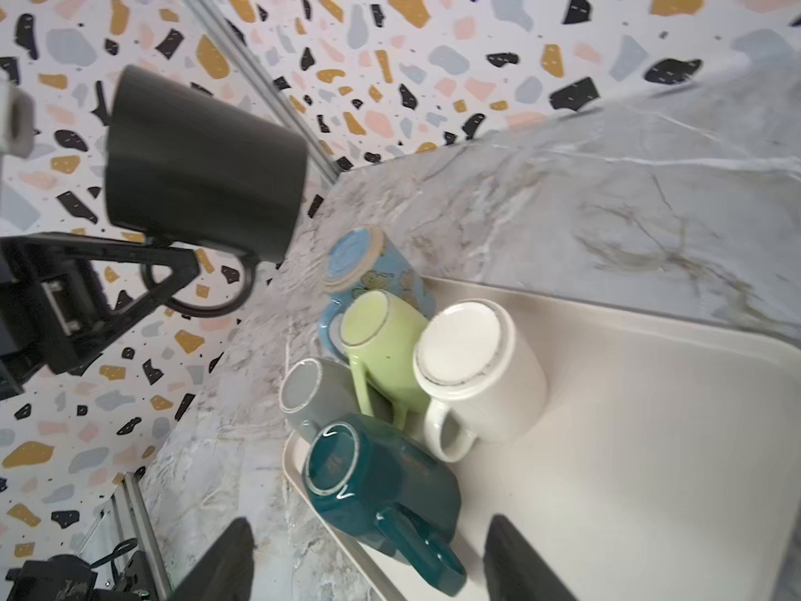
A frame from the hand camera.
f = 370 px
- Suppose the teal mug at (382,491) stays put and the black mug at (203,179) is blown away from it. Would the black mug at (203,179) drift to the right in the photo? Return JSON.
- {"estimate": "no"}
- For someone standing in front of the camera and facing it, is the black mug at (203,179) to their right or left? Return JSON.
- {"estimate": "right"}
